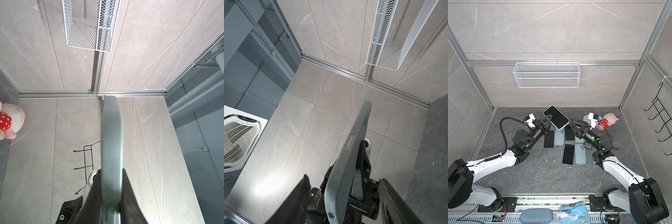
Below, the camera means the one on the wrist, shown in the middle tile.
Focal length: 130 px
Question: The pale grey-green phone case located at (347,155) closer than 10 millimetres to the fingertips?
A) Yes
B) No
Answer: B) No

